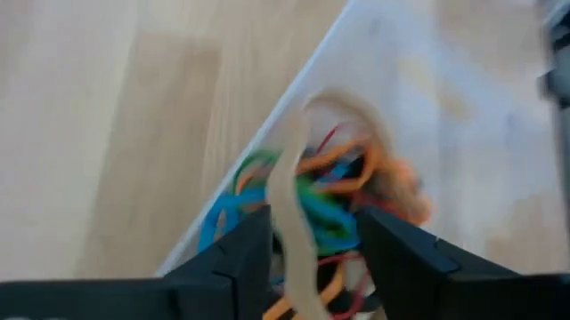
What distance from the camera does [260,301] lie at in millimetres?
82

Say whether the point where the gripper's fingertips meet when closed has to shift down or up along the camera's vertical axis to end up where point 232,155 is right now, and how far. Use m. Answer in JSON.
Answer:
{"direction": "up", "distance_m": 0.024}

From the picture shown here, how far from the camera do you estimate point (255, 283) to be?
75 millimetres

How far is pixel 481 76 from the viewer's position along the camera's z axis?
0.272 meters

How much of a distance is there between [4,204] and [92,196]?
1.26 inches

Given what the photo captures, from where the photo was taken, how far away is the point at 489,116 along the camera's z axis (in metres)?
0.266

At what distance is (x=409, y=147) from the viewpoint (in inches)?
8.67

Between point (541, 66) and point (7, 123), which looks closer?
point (7, 123)

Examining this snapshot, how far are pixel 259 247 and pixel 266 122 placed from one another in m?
0.111

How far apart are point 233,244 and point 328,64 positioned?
0.165 meters

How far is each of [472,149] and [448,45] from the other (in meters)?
0.097

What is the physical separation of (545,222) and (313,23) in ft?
0.938

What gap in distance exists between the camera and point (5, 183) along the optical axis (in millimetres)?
126

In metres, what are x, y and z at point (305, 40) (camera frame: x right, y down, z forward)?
(0.012, -0.085, 0.200)

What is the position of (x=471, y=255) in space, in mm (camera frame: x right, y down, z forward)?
(42, 21, 65)

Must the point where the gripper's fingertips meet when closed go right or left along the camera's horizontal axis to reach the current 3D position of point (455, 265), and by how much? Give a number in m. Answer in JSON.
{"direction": "right", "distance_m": 0.025}

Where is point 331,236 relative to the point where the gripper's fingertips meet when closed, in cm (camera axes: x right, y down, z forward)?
(1.1, 1.6, 3.0)

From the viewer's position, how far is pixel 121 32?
0.507 ft

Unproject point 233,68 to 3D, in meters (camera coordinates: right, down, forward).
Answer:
(-0.033, -0.058, 0.176)

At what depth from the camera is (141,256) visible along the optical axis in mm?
141

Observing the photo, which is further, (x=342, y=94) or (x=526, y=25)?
(x=526, y=25)

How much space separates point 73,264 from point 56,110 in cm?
7.3

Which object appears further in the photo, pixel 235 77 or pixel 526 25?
pixel 526 25

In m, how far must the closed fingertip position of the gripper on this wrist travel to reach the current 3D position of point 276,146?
0.076

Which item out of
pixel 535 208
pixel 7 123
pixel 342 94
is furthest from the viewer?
pixel 535 208

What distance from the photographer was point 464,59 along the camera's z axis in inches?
10.48

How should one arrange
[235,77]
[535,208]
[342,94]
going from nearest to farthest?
[235,77] → [342,94] → [535,208]
